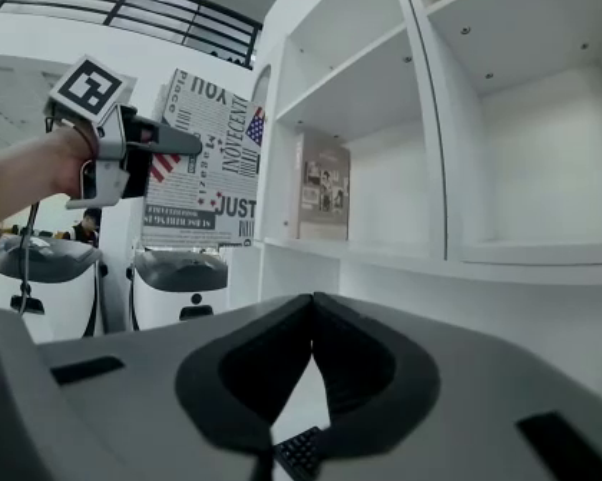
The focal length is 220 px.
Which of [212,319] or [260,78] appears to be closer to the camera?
[212,319]

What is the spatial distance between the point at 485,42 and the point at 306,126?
0.447m

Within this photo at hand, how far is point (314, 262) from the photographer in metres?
0.598

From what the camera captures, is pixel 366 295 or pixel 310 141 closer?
pixel 310 141

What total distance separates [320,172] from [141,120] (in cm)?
42.5

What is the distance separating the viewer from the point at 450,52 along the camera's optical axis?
18.8 cm

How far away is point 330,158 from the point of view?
1.830 ft

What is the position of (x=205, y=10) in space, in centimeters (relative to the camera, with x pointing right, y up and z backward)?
(-116.0, 249.3, -146.5)

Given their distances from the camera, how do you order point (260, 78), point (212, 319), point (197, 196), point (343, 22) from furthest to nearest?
point (260, 78), point (343, 22), point (197, 196), point (212, 319)

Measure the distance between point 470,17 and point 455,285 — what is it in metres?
0.451

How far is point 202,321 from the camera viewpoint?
8.5 cm

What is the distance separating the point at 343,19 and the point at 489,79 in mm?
433

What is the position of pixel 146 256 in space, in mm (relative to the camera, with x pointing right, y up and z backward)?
(-830, -121, -1066)

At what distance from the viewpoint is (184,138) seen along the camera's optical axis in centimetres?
24.2

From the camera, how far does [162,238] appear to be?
0.858 ft

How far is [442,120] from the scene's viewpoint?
17.1 cm

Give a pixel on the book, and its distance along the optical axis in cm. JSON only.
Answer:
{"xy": [199, 163], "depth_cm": 28.2}

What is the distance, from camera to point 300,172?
511 millimetres
